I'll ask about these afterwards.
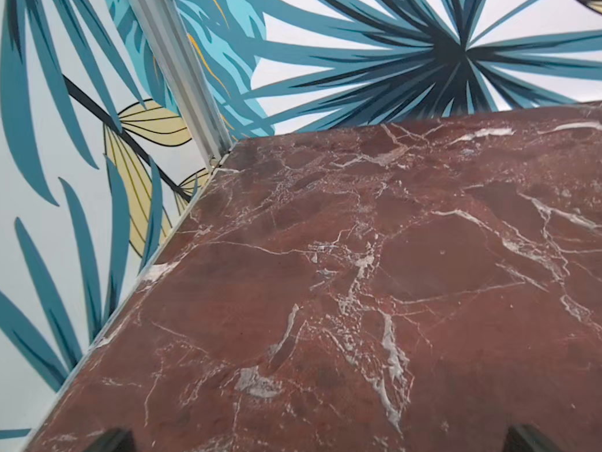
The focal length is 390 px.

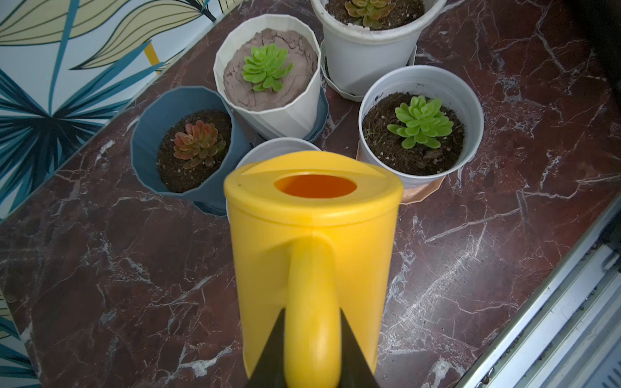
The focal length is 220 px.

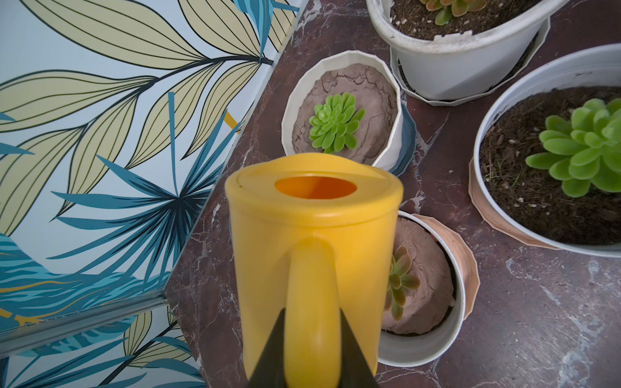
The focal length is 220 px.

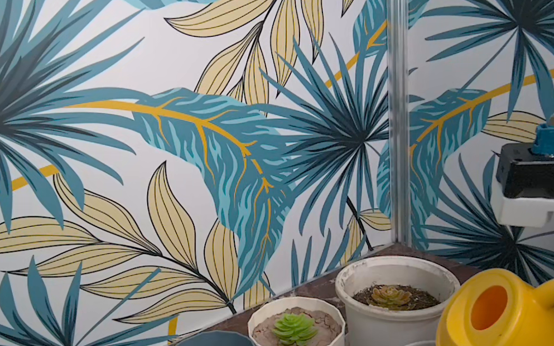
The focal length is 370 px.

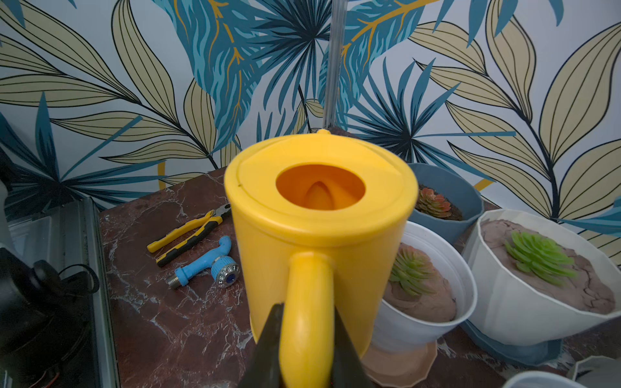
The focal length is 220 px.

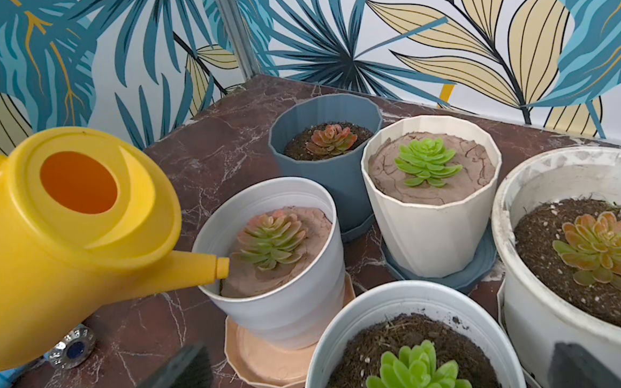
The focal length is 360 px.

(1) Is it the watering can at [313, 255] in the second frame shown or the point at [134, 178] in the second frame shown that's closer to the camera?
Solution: the watering can at [313, 255] in the second frame shown
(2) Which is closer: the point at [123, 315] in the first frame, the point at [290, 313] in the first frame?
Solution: the point at [290, 313] in the first frame
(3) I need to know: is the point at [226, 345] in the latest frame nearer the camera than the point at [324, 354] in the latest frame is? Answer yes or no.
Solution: no
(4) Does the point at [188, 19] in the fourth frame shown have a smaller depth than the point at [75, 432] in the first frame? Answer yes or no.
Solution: no
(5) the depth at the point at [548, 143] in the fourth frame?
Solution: 27.6 cm
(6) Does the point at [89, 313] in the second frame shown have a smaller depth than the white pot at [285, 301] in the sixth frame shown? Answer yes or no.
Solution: no
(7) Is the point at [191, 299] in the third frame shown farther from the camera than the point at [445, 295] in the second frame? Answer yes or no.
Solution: yes
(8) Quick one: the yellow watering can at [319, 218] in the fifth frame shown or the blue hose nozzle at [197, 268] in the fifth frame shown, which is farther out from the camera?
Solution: the blue hose nozzle
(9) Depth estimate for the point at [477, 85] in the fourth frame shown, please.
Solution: 90.7 cm
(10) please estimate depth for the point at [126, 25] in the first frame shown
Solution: 41.7 cm
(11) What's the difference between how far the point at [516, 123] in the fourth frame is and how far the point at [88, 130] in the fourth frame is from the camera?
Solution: 23.6 cm
